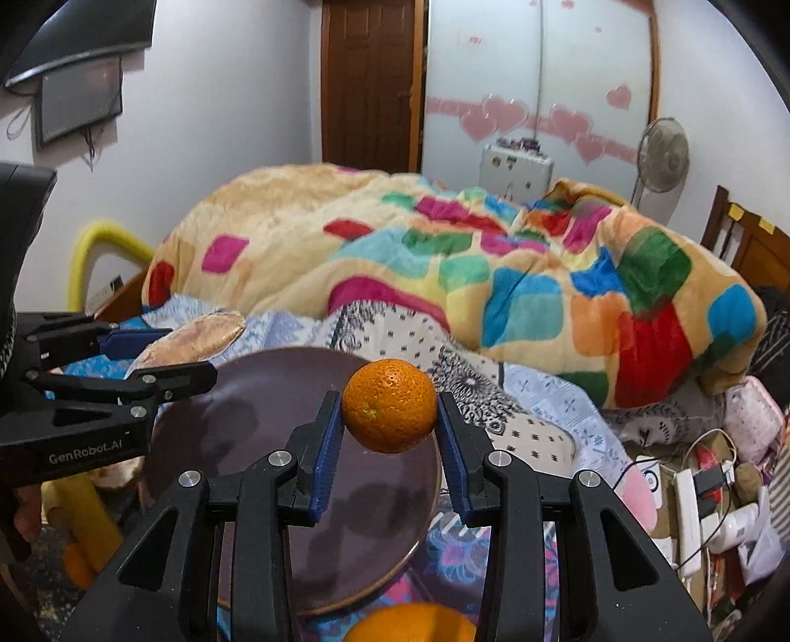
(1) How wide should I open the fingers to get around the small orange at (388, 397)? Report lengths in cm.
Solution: 3.4cm
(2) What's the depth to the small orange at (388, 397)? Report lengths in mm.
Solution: 101mm
